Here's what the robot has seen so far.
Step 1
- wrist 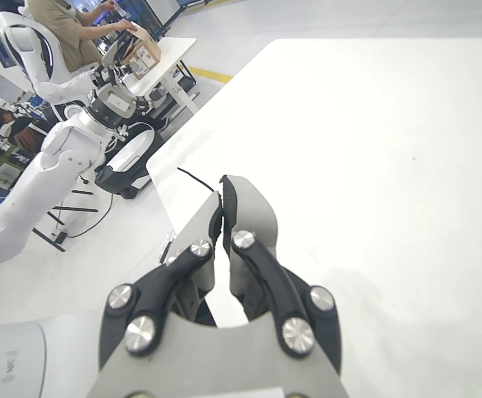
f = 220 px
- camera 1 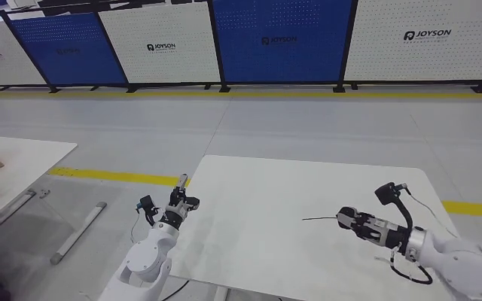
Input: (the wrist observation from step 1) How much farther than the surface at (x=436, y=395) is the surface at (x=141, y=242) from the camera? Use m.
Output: 1.392 m
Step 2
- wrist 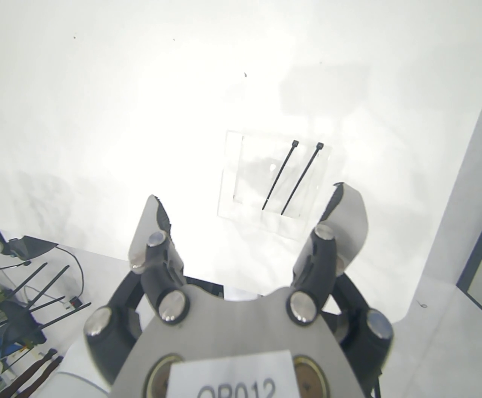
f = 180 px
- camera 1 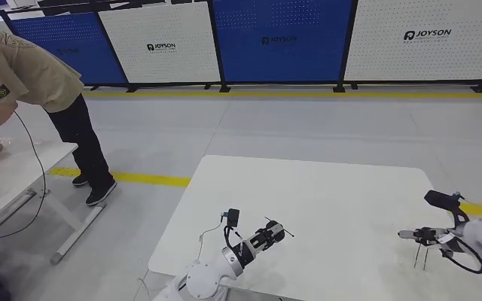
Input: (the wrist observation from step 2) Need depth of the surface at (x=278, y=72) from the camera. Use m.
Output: 0.164 m
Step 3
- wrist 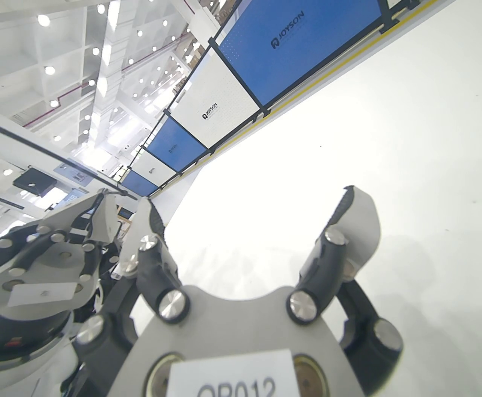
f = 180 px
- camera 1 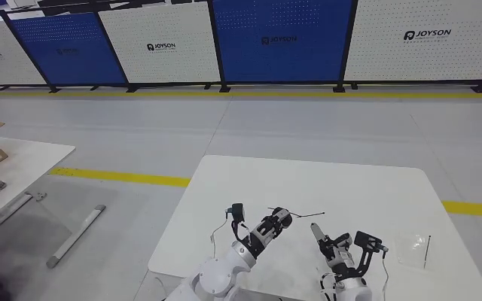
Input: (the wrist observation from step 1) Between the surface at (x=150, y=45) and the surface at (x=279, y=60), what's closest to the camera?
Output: the surface at (x=279, y=60)
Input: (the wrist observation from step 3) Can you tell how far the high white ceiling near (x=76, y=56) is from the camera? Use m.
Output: 5.042 m
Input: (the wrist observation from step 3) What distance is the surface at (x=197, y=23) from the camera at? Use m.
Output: 6.755 m
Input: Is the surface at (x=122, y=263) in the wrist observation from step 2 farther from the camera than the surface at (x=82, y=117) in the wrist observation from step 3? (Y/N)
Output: N
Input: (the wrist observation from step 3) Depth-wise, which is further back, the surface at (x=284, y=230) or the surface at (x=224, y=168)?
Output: the surface at (x=224, y=168)
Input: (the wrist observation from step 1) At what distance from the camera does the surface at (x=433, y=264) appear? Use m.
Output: 0.235 m
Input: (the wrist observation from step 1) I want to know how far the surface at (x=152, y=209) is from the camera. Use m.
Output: 1.688 m
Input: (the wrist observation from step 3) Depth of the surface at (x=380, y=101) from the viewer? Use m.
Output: 0.251 m
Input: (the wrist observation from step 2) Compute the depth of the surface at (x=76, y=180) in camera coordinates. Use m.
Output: 0.305 m
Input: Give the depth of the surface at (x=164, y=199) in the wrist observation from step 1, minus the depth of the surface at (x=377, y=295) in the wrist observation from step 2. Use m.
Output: 0.302 m
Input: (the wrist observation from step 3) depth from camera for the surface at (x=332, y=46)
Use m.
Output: 1.735 m
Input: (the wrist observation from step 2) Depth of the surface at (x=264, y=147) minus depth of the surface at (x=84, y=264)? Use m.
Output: -1.617 m
